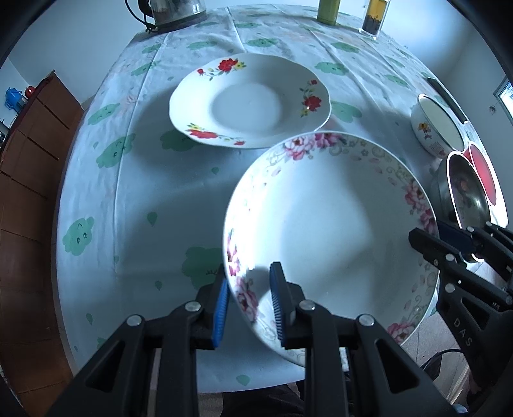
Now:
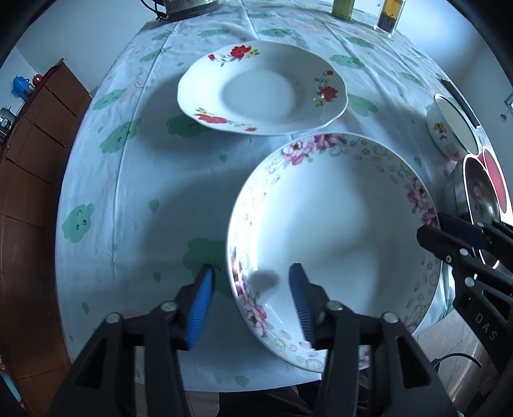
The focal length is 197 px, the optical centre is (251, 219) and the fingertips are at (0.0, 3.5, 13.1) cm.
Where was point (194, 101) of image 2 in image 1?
[185, 116]
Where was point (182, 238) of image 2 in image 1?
[179, 247]
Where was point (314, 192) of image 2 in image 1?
[310, 191]
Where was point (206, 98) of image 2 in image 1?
[197, 113]
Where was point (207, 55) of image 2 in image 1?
[196, 69]
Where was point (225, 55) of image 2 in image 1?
[213, 69]
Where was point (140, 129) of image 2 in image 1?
[135, 144]
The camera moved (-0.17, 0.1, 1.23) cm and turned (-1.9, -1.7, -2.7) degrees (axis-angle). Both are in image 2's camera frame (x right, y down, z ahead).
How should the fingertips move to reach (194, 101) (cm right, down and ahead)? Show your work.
In image 1: (185, 116)
Lens distortion: too large to triangulate
Estimated depth ≈ 16.6 cm
Right of the camera ≈ -5.7 cm
Down from the camera ≈ -11.8 cm
From the fingertips = (right, down, depth) - fingertips = (-5.7, -11.8, 16.6) - (0.0, 3.5, 13.1) = (-5.7, -15.3, 3.5) cm
Between the fingers? no
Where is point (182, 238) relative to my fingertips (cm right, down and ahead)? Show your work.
In image 1: (179, 247)
Lens distortion: small
Corrected for the turn = (179, 247) rotated by (1.9, 1.7, 2.7) degrees = (185, 237)
Parallax in x = 185 - 182 = 3 px, too small to triangulate
Estimated depth ≈ 15.7 cm
Right of the camera ≈ -5.8 cm
Down from the camera ≈ 1.6 cm
From the fingertips = (right, down, depth) - fingertips = (-5.8, 1.6, 15.7) - (0.0, 3.5, 13.1) = (-5.8, -1.9, 2.6) cm
Between the fingers? no
